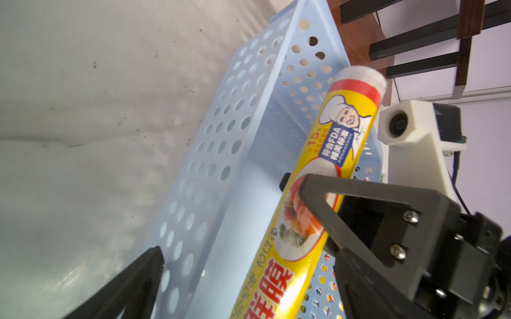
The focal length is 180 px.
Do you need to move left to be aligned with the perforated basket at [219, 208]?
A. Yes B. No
A
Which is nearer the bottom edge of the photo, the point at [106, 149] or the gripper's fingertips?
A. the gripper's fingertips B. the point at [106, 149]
A
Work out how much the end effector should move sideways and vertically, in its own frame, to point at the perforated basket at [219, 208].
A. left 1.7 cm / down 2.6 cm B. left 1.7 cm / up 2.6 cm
B
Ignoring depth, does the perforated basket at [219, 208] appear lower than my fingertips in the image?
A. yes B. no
B
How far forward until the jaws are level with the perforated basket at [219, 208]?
0.7 cm
